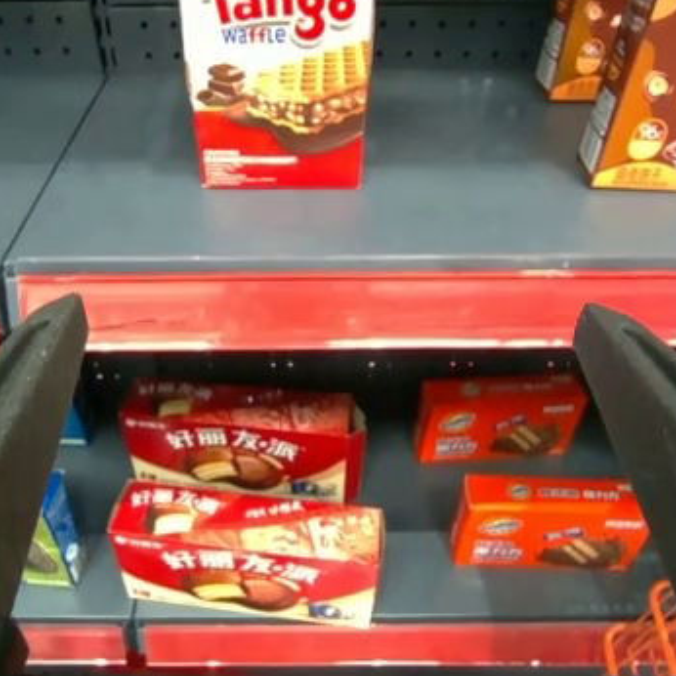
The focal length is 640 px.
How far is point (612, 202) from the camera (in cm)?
39.3
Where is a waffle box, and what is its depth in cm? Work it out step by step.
Position in the image: (229, 551)
Opposite edges: (111, 536), (380, 570)
Apparent size = √((380 - 111)² + (570 - 536)²) = 271 px
True size ≈ 24.1 cm
Depth = focal length · true size / apparent size = 640 · 24.1 / 271 = 56.9 cm
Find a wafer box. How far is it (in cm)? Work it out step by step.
Position in the image: (278, 38)
Opposite edges: (188, 86), (368, 86)
Apparent size = 368 - 188 = 180 px
True size ≈ 10.9 cm
Depth = focal length · true size / apparent size = 640 · 10.9 / 180 = 38.8 cm
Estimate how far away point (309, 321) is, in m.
0.36
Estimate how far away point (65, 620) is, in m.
0.62
